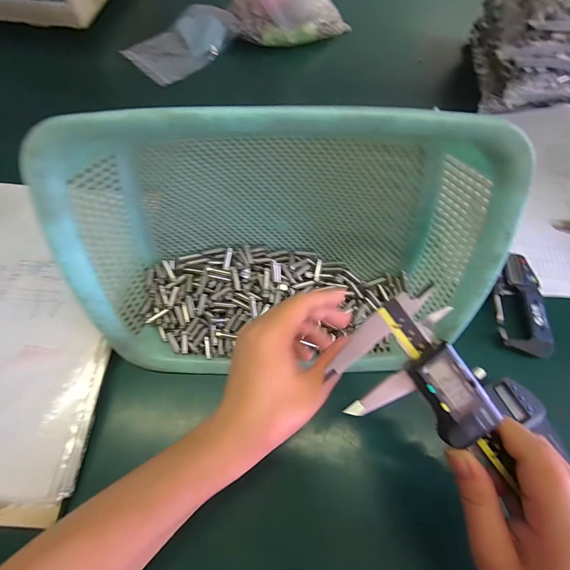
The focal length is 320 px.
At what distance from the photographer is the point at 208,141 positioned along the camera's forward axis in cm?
24.0

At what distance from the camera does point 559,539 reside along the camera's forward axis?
15.9 centimetres

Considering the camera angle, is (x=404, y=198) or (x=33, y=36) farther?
(x=33, y=36)

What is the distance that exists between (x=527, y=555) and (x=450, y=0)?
72.4 cm

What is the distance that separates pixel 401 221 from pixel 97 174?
23.9 cm

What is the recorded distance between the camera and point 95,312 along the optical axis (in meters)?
0.253

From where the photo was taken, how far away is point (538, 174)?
42.1 cm

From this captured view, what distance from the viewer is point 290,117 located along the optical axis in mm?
164

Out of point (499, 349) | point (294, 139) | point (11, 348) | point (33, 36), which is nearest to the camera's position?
point (294, 139)

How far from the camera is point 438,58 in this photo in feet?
1.911

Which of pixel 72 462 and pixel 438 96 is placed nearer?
pixel 72 462

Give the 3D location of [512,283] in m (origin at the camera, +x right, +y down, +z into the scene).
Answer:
(0.236, -0.001, 0.334)

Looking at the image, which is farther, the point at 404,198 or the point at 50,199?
the point at 404,198

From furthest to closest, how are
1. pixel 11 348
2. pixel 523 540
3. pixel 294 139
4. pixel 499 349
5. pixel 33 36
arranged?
pixel 33 36, pixel 499 349, pixel 11 348, pixel 294 139, pixel 523 540

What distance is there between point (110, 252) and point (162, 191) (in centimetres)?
6.4

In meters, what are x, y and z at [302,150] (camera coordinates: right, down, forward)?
(0.013, -0.103, 0.247)

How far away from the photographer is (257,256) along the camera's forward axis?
31.0cm

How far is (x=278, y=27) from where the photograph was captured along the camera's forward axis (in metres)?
0.519

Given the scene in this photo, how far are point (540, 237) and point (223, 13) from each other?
1.922 feet

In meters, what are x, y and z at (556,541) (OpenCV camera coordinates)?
(0.135, 0.127, 0.160)

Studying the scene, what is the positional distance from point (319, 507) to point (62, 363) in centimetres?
28.8

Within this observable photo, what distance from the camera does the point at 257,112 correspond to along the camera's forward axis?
0.538 feet

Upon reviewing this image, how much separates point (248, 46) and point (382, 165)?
49.2 cm
